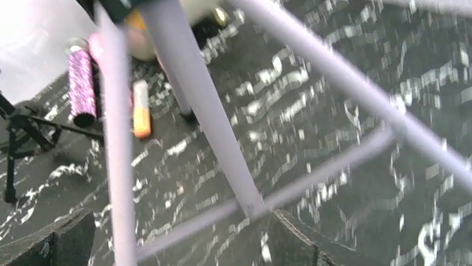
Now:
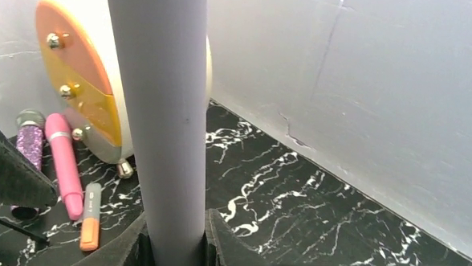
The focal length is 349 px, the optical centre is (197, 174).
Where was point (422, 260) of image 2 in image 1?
out of view
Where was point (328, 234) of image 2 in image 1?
[392, 62]
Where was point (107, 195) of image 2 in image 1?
[154, 89]
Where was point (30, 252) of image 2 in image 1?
[95, 150]
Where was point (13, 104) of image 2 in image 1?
[59, 37]
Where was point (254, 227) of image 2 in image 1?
[304, 76]
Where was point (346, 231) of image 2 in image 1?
[415, 52]
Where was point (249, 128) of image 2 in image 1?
out of view
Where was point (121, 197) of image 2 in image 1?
[167, 87]
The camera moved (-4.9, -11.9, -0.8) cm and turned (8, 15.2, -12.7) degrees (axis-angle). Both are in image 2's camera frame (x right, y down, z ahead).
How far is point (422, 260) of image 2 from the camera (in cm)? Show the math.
Same point in image 1: out of view, so can't triangulate
Estimated depth ≈ 45.6 cm
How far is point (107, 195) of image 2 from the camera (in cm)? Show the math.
Same point in image 1: (154, 89)
Lens distortion: small
Corrected for the turn = (154, 89) rotated by (-8, -15.2, 12.7) degrees = (73, 117)
Shift in y = 117 − 195 = -78 px
Pixels from centre = 117 − 174 = -57 px
Depth = (focal length × move down − pixels from centre × move ahead) / shift = (349 × (-11.9) − (-57) × (-0.8)) / (-78) = (-4153.1 − 45.6) / (-78) = -4198.7 / (-78) = 53.8 cm
